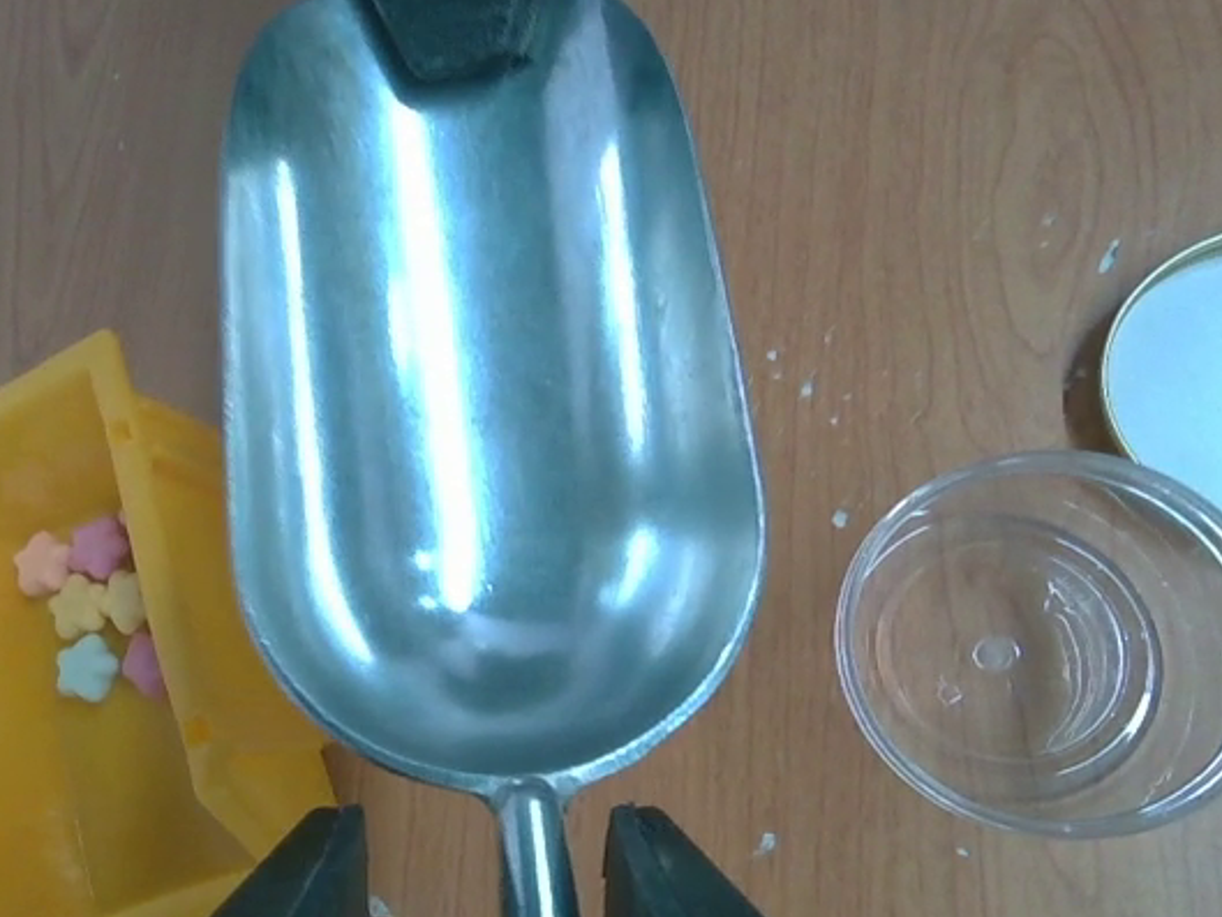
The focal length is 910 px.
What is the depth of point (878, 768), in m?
0.248
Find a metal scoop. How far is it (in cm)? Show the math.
Position in the image: (497, 495)
Edges: (234, 549), (762, 524)
Size in pixels = √((762 - 234)² + (549 - 524)²) = 529 px
Actual size ≈ 6.2 cm
Depth = focal length · actual size / size in pixels = 910 · 6.2 / 529 = 10.7 cm
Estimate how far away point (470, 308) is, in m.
0.123
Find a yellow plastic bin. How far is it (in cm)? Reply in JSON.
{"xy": [24, 846], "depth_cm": 29.6}
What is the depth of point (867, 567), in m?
0.213
